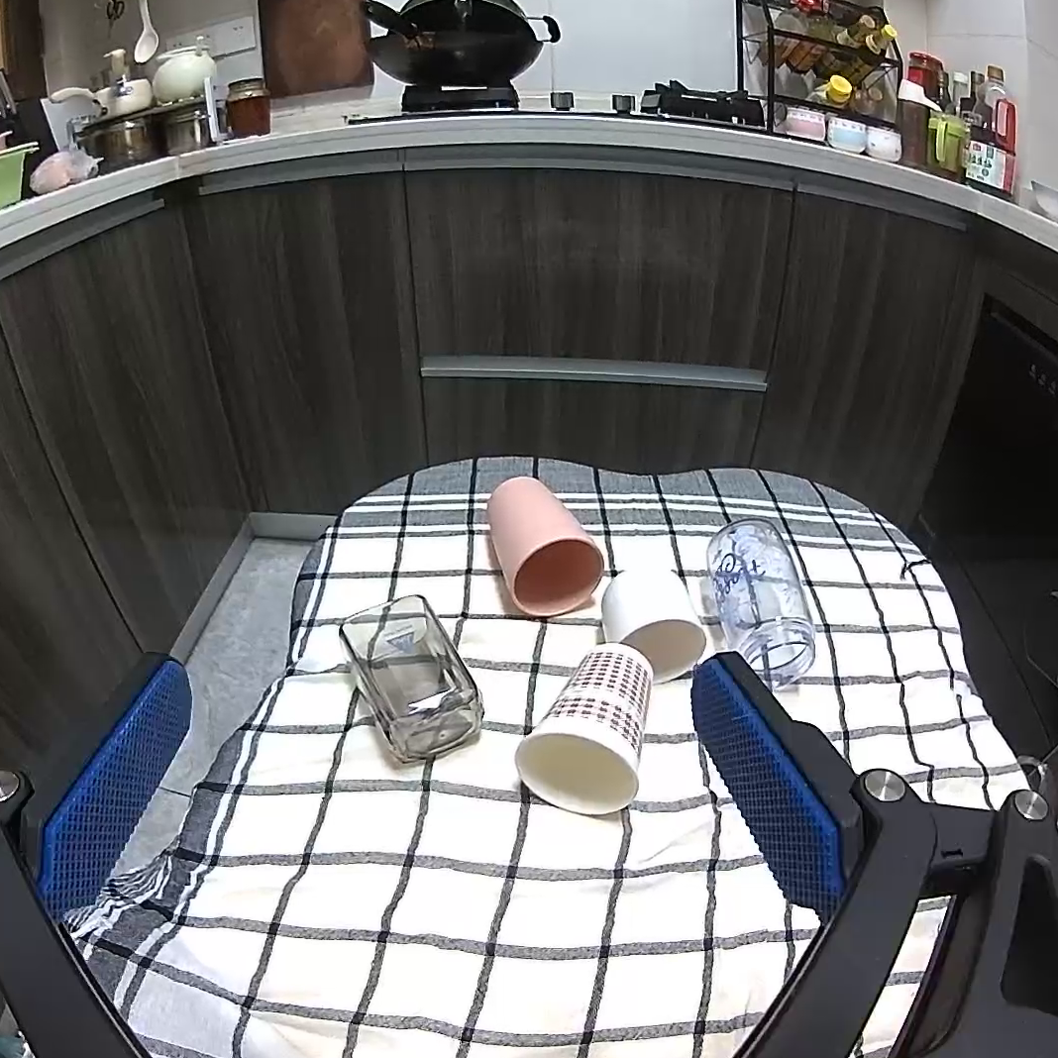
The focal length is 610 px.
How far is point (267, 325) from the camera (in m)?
0.989
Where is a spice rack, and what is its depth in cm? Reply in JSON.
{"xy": [753, 25], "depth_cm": 94.3}
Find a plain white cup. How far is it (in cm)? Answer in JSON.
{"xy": [648, 610], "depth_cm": 37.2}
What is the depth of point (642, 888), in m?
0.274
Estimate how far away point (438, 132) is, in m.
0.753
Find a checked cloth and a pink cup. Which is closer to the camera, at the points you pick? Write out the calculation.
Checked cloth: pixel (346, 923), depth ≈ 26.8 cm
Pink cup: pixel (560, 553), depth ≈ 46.5 cm
Compare the depths: 26.8 < 46.5
Answer: checked cloth
